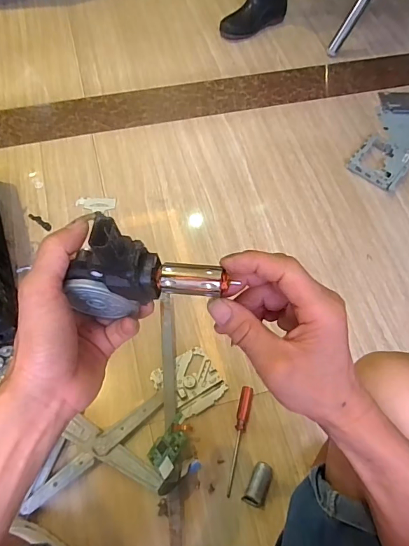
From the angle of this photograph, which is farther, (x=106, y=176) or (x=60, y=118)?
(x=60, y=118)

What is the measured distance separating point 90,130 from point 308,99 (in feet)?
2.102

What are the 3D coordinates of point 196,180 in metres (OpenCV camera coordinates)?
(-0.020, -0.237, 1.027)

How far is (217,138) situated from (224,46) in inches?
15.01

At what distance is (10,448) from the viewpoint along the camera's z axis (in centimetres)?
24.7

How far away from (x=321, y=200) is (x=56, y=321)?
0.867 m

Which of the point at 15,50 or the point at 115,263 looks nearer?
the point at 115,263

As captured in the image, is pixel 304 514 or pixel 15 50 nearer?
pixel 304 514

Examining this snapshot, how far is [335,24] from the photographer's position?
134.3 centimetres

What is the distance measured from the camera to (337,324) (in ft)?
0.832

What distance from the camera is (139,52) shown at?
124.9 centimetres

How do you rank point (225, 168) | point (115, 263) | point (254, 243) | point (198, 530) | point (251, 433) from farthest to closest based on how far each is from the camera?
point (225, 168) > point (254, 243) > point (251, 433) > point (198, 530) > point (115, 263)

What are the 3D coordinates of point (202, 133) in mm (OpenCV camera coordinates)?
(-6, -385, 1105)

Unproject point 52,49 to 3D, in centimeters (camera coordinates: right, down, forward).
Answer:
(-46.9, -69.0, 125.6)

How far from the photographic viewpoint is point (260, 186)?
3.341ft

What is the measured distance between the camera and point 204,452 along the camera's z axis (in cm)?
71.3

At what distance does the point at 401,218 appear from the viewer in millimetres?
976

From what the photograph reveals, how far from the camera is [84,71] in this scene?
1.211 meters

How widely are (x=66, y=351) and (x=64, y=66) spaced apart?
121.5cm

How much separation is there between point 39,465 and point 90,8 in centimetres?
152.1

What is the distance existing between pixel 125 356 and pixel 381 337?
55.0 centimetres

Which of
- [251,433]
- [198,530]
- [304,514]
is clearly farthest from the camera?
[251,433]

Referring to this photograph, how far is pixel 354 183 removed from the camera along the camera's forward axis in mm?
1021
